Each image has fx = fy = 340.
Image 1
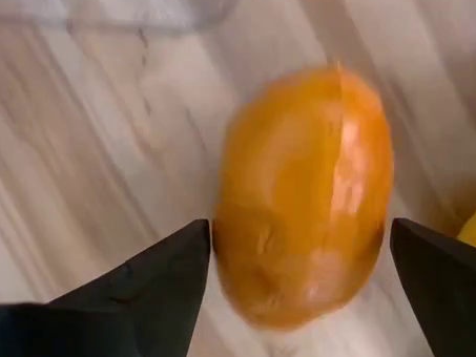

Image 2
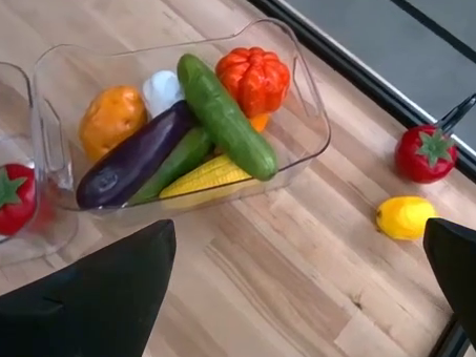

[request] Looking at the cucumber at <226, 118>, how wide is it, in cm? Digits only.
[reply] 4
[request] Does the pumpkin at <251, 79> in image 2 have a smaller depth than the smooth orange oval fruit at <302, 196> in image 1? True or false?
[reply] false
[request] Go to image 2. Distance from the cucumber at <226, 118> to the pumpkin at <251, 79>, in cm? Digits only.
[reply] 6
